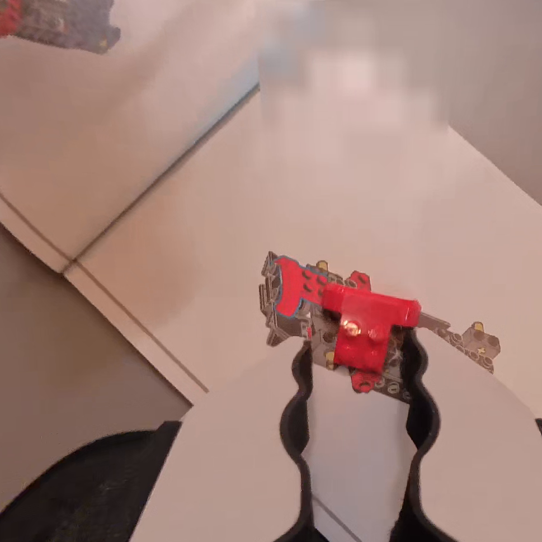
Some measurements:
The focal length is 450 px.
Going by depth from the camera, is the spot at pixel (x=451, y=433) the nearer one relative to the open instruction booklet at (x=409, y=215)? True or false? Answer: True
Let me know the depth of the spot at pixel (x=3, y=258). Give it in mm. Answer: 182
what is distance of the spot at pixel (x=462, y=255) to the camera
Give it in mm. Answer: 144
Please tell me whether the spot at pixel (x=528, y=328) or the spot at pixel (x=4, y=406) is farther from the camera. Answer: spot at pixel (x=4, y=406)
How far does the camera sit from the spot at pixel (x=300, y=319)? Give it in mm. Answer: 150
Judging from the image, how far is the spot at pixel (x=3, y=258) from the open instruction booklet at (x=409, y=215)? Give it in mm. Answer: 140
